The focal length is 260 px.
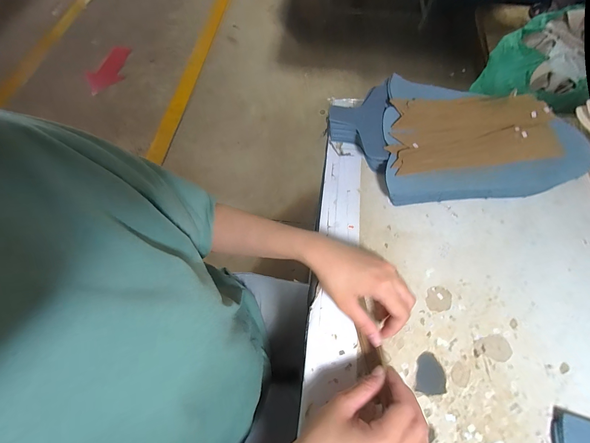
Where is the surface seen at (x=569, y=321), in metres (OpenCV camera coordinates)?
(0.342, 0.124, 0.327)

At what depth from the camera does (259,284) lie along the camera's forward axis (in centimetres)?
54.8

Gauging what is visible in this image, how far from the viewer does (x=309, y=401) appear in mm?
293

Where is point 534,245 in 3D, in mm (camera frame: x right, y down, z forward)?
(333, 33, 364)

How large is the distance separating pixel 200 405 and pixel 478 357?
31.0 cm

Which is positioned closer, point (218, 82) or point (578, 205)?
point (578, 205)

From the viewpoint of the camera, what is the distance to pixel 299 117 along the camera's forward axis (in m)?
1.581

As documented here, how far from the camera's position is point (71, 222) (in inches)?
6.32

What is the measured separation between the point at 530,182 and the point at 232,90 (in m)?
1.776

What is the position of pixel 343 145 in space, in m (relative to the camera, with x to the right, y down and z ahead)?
(0.080, -0.126, 0.435)

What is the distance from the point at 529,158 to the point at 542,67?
681mm

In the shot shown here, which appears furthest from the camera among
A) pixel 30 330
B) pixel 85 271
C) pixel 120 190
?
pixel 120 190

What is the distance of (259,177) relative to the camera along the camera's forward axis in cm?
140.9

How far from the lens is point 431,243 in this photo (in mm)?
367

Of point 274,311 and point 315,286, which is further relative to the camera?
point 274,311

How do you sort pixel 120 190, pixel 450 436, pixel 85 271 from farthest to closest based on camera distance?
1. pixel 450 436
2. pixel 120 190
3. pixel 85 271

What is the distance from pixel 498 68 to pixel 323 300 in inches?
41.42

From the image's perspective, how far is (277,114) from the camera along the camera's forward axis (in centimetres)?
165.8

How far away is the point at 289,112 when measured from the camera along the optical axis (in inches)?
64.30

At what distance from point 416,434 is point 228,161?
4.452 feet

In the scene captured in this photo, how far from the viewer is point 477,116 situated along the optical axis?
39.4cm

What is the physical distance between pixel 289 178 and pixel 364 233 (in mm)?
1047

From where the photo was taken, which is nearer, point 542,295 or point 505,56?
point 542,295
